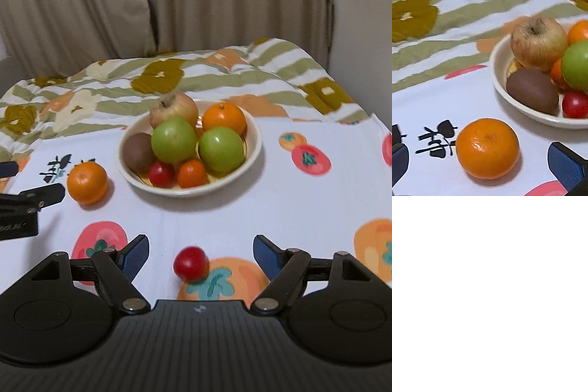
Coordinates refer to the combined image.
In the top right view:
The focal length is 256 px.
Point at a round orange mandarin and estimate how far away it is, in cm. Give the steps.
Position in the image: (488, 148)
Opposite edges: (456, 155), (518, 142)
Apparent size = sqrt((518 - 456)^2 + (155 - 142)^2) = 63 px
Actual size: about 5.7 cm
Distance from the camera = focal length * actual size / apparent size = 256 * 5.7 / 63 = 23.2 cm
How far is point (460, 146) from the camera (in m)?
0.225
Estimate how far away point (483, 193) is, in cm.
22.7
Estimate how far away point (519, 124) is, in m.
0.280
